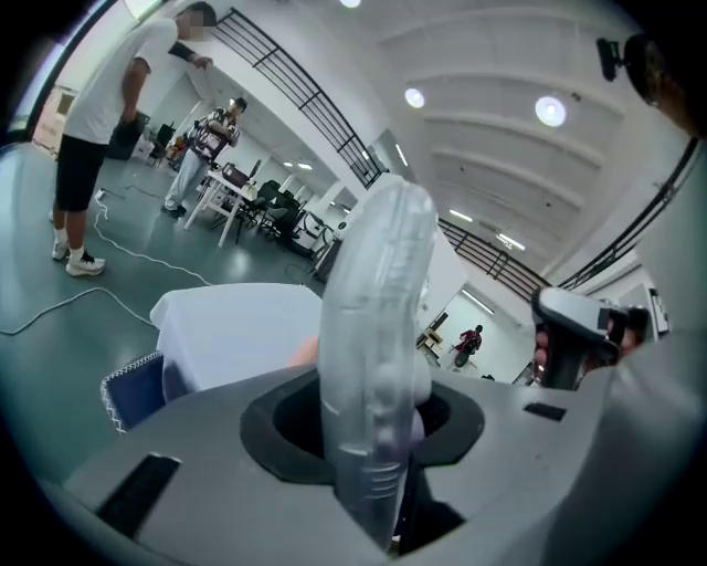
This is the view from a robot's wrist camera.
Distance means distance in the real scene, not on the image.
Find the distance between point column 472, row 174 and point column 390, row 127.
Answer: About 3.47 m.
Which one is closer to the lens, point column 270, row 313 or the table at column 231, row 321, in this image? Write 'not visible' for anything that's not in the picture.
Answer: Closer: the table at column 231, row 321
